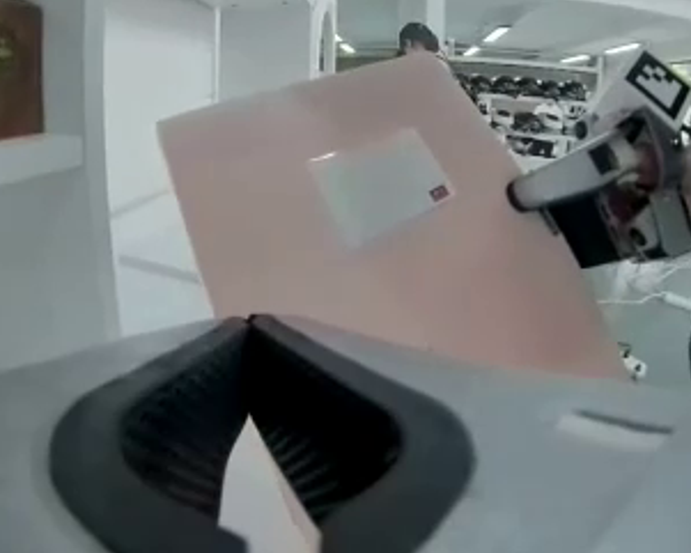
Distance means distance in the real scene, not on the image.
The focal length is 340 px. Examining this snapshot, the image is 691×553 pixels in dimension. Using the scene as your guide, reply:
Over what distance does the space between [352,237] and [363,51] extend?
19.203 feet

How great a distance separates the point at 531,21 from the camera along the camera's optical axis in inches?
150.16

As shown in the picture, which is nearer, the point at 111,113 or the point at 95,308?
the point at 95,308

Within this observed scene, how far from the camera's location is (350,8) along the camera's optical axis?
12.197 feet

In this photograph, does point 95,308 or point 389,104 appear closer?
point 95,308

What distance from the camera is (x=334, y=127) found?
228mm

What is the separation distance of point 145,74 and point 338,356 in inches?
24.87

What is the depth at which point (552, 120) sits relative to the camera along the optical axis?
3.798 meters

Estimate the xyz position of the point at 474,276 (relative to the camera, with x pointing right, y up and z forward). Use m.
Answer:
(0.081, -0.002, 0.228)

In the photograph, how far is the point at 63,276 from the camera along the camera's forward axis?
173mm

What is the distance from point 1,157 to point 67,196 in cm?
5.8

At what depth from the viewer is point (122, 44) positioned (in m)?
0.387

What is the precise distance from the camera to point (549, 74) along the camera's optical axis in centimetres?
378.8

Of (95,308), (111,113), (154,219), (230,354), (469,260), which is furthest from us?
(154,219)

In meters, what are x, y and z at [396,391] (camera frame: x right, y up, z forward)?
(0.011, -0.025, 0.081)

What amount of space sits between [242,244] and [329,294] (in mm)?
59

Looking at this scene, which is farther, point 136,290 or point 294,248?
point 136,290

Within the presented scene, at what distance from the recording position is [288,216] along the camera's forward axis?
0.695 ft

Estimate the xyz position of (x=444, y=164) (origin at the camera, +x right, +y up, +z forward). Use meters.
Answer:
(0.071, 0.075, 0.238)

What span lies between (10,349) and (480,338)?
1.201 feet

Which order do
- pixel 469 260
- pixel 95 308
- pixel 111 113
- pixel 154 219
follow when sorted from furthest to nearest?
1. pixel 154 219
2. pixel 111 113
3. pixel 469 260
4. pixel 95 308

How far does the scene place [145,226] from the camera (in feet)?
1.833

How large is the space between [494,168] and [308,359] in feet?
0.702
